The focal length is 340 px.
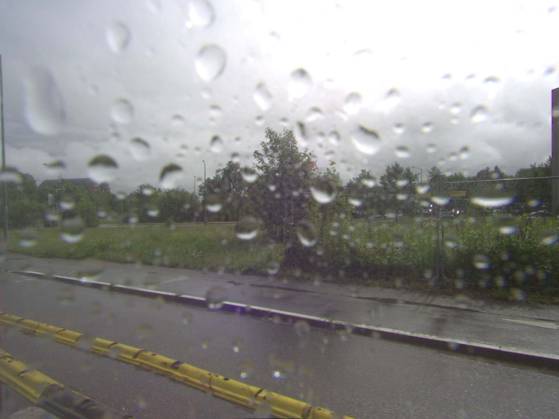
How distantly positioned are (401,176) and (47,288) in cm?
5987

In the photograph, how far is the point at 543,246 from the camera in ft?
19.2

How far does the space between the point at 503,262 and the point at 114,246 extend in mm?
11884

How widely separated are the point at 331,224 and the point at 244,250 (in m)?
4.00

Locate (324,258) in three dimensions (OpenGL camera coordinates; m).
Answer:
(1.03, -1.09, -7.91)

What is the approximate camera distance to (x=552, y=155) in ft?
215

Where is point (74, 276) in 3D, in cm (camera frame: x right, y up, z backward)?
(-506, -159, -836)

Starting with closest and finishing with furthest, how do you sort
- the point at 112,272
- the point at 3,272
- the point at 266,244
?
the point at 3,272 → the point at 112,272 → the point at 266,244

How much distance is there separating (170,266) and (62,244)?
873 centimetres

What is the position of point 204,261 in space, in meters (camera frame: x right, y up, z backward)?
(-2.14, -1.43, -9.71)

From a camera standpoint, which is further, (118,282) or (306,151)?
(306,151)

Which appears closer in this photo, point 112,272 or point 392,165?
point 112,272

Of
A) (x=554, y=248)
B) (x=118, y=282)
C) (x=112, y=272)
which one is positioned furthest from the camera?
(x=112, y=272)

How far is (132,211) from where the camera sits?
75.2 metres

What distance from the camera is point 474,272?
6.58 metres

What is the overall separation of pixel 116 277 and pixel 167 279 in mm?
1305

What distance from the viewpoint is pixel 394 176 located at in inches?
2469

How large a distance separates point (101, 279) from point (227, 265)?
2.96 m

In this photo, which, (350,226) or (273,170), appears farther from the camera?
(273,170)

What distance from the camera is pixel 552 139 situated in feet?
215

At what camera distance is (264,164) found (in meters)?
15.4

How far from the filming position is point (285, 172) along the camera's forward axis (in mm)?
15755

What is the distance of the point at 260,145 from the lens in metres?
16.5
